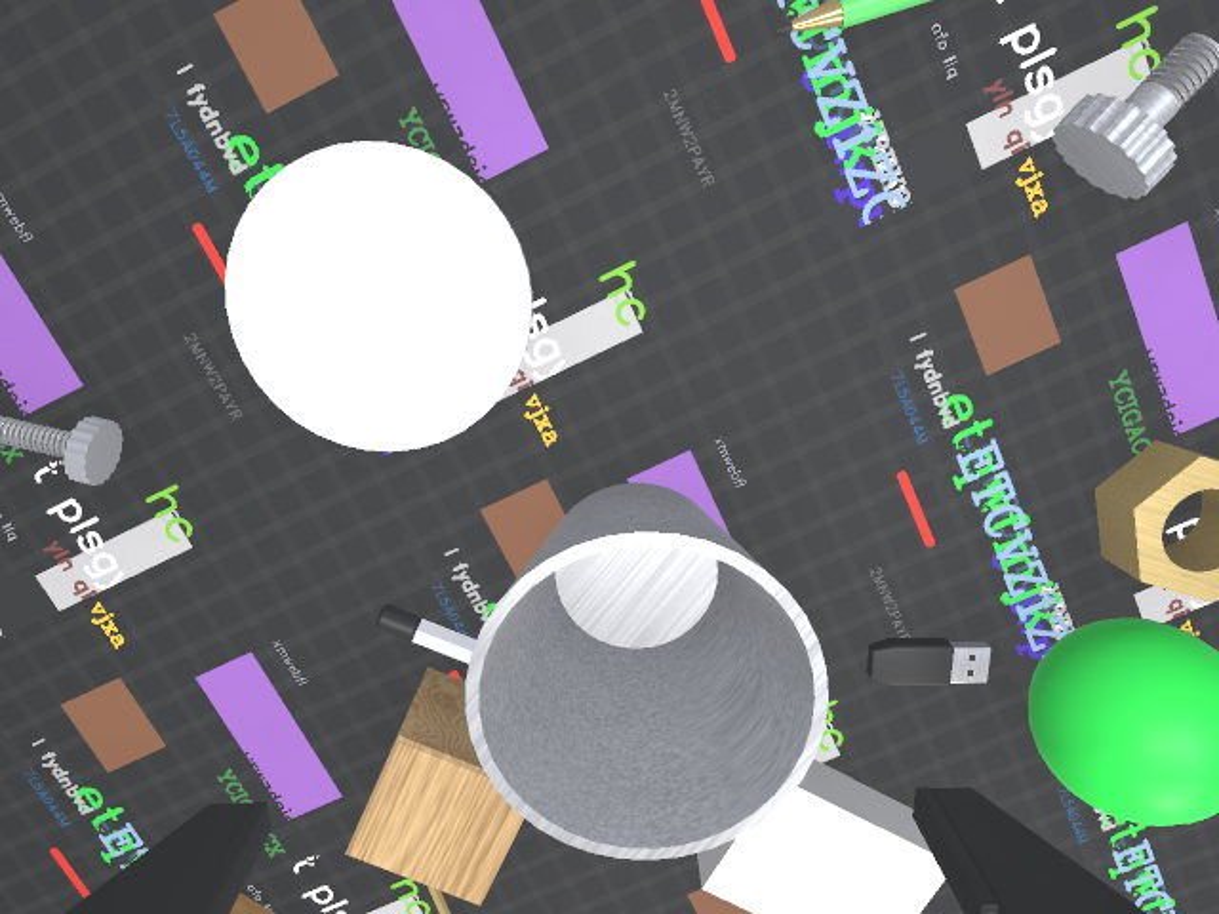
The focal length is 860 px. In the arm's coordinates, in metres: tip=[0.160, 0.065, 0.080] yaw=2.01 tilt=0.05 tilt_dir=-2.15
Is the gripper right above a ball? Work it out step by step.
Ball: at (1132, 720)
Where the gripper would land: (603, 503)
Error right in the picture ~ 0.137 m
Error up in the picture ~ -0.047 m
Picture right, in the arm's axes = (cos(yaw), sin(yaw)) = (cos(2.01), sin(2.01)) = (-0.425, 0.905)
Picture up, in the arm's axes = (-sin(yaw), cos(yaw)) = (-0.905, -0.425)
Move = error right * picture right + error up * picture up = 0.137 * (-0.425, 0.905) + (-0.047) * (-0.905, -0.425) = (-0.016, 0.144) m
New position = tip + move = (0.160, 0.065) + (-0.016, 0.144) = (0.144, 0.209) m
Distance to move = sqrt((-0.016)**2 + 0.144**2) = 0.145 m
Lined up (within 0.02 m)? 0.145 >= 0.02, so no
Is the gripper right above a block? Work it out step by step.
Block: at (437, 800)
Where the gripper would land: (603, 503)
Error right in the picture ~ -0.047 m
Error up in the picture ~ -0.074 m
Picture right, in the arm's axes = (cos(yaw), sin(yaw)) = (cos(2.01), sin(2.01)) = (-0.425, 0.905)
Picture up, in the arm's axes = (-sin(yaw), cos(yaw)) = (-0.905, -0.425)
Move = error right * picture right + error up * picture up = -0.047 * (-0.425, 0.905) + (-0.074) * (-0.905, -0.425) = (0.087, -0.011) m
New position = tip + move = (0.160, 0.065) + (0.087, -0.011) = (0.247, 0.054) m
Distance to move = sqrt(0.087**2 + (-0.011)**2) = 0.088 m
Lined up (within 0.02 m)? 0.088 >= 0.02, so no
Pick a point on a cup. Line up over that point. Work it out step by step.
Cup: at (644, 682)
Where the gripper would land: (603, 503)
Error right in the picture ~ 0.012 m
Error up in the picture ~ -0.050 m
Picture right, in the arm's axes = (cos(yaw), sin(yaw)) = (cos(2.01), sin(2.01)) = (-0.425, 0.905)
Picture up, in the arm's axes = (-sin(yaw), cos(yaw)) = (-0.905, -0.425)
Move = error right * picture right + error up * picture up = 0.012 * (-0.425, 0.905) + (-0.050) * (-0.905, -0.425) = (0.040, 0.032) m
New position = tip + move = (0.160, 0.065) + (0.040, 0.032) = (0.200, 0.097) m
Distance to move = sqrt(0.040**2 + 0.032**2) = 0.051 m
Lined up to begin with (within 0.02 m)? 0.051 >= 0.02, so no
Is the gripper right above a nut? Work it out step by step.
Nut: at (1143, 513)
Where the gripper would land: (603, 503)
Error right in the picture ~ 0.151 m
Error up in the picture ~ 0.001 m
Picture right, in the arm's axes = (cos(yaw), sin(yaw)) = (cos(2.01), sin(2.01)) = (-0.425, 0.905)
Picture up, in the arm's axes = (-sin(yaw), cos(yaw)) = (-0.905, -0.425)
Move = error right * picture right + error up * picture up = 0.151 * (-0.425, 0.905) + 0.001 * (-0.905, -0.425) = (-0.065, 0.136) m
New position = tip + move = (0.160, 0.065) + (-0.065, 0.136) = (0.095, 0.201) m
Distance to move = sqrt((-0.065)**2 + 0.136**2) = 0.151 m
Lined up (within 0.02 m)? 0.151 >= 0.02, so no
